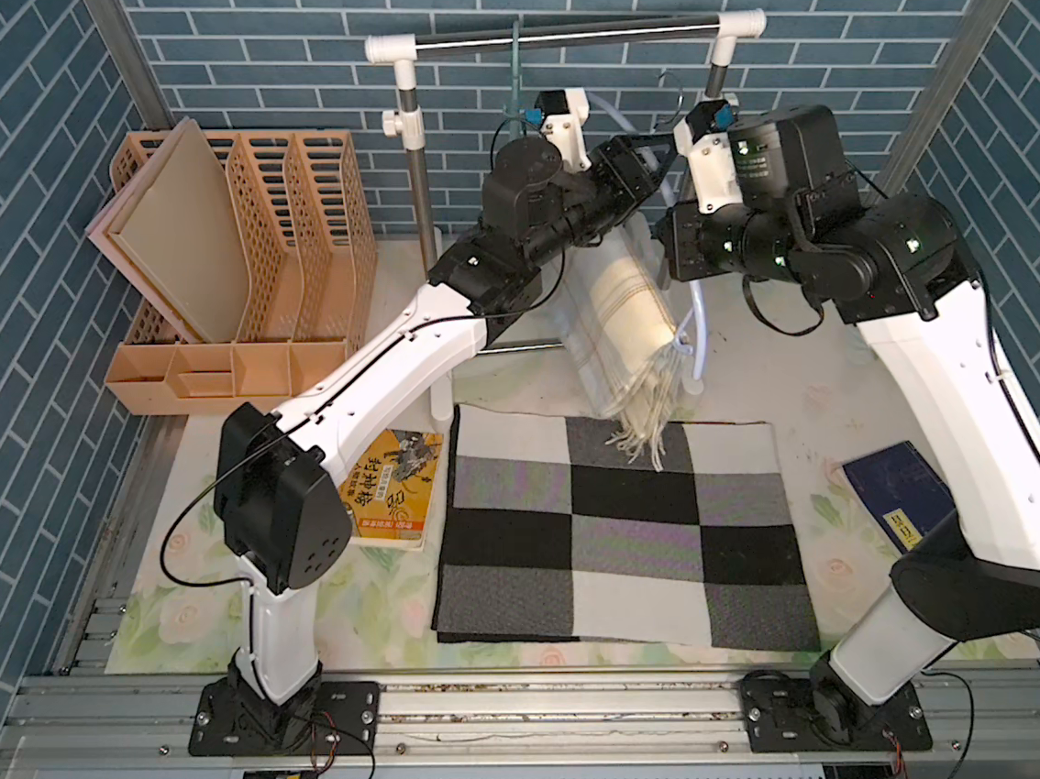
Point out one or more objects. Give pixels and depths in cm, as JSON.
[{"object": "beige folder board", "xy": [176, 221], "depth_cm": 94.9}]
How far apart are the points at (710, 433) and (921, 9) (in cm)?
66.7
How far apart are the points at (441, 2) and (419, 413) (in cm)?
58.2
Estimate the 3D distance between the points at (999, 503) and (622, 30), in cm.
55.8
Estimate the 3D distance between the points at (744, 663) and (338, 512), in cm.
57.2
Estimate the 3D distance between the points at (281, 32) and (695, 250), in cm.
71.0
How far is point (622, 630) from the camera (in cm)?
80.8
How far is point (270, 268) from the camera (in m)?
1.12
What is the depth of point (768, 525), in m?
0.89
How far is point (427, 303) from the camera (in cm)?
56.2
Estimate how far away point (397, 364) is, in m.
0.53
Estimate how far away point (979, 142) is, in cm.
96.4
